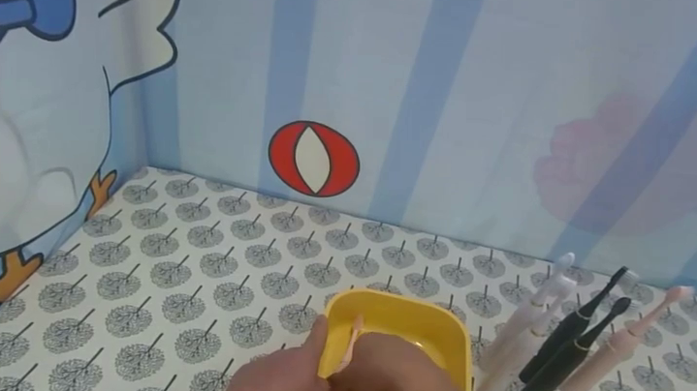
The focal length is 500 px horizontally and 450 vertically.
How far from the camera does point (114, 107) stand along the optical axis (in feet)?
2.301

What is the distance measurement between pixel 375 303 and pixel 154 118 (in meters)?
0.461

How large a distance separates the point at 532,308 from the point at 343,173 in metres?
0.359

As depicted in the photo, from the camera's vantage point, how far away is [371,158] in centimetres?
73.9

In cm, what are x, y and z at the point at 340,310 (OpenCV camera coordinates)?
(-0.9, 14.2, 54.7)

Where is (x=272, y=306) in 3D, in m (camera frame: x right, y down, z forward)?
(-0.095, 0.152, 0.608)

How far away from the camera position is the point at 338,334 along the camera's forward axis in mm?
585

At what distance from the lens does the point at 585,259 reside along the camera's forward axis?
30.63 inches

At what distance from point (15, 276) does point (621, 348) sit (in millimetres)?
670

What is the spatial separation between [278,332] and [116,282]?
0.209m

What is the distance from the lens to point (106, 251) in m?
0.630

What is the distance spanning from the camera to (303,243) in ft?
2.345

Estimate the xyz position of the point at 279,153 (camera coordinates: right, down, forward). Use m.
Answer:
(-0.106, -0.069, 0.771)

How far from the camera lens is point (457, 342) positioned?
55.6cm

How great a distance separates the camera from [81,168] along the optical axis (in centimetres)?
62.6

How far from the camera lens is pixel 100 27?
620 mm
